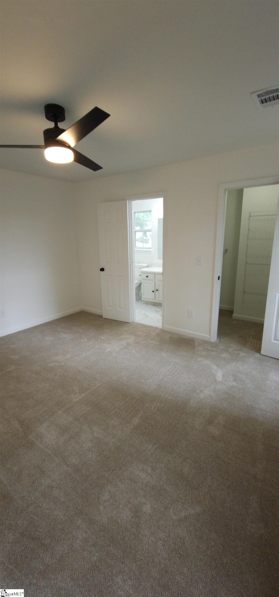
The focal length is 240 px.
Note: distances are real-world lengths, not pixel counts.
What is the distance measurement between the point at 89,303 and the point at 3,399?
278 cm

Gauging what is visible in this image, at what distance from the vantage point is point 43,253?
4.14 metres

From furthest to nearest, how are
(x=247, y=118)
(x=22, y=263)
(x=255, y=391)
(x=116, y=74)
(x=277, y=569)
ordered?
(x=22, y=263) > (x=255, y=391) > (x=247, y=118) > (x=116, y=74) > (x=277, y=569)

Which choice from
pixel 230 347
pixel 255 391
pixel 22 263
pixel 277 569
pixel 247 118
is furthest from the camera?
pixel 22 263

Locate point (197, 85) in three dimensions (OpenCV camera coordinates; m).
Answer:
(0.38, -1.40, 1.55)

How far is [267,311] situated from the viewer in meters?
2.88

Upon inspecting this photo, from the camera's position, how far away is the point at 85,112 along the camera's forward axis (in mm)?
1868

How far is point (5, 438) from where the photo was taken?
1.84m

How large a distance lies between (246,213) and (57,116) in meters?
3.27

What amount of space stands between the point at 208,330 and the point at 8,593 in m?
3.00

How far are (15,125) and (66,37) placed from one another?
1156 millimetres

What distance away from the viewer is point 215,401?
2199 millimetres

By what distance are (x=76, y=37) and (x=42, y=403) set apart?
259cm

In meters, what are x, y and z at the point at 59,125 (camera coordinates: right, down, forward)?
(-0.72, -1.55, 2.11)

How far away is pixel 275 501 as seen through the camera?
4.53 feet

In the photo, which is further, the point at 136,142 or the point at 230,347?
the point at 230,347

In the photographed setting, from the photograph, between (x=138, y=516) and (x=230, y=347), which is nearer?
(x=138, y=516)

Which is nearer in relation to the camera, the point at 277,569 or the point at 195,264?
the point at 277,569

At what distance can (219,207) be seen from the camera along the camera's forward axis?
9.89ft

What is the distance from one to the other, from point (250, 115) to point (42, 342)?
3552 millimetres

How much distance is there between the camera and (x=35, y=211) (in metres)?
3.88

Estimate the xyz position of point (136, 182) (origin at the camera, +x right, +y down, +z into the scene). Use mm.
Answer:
(-44, -1789, 3625)

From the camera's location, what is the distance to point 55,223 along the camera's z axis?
4.24 m
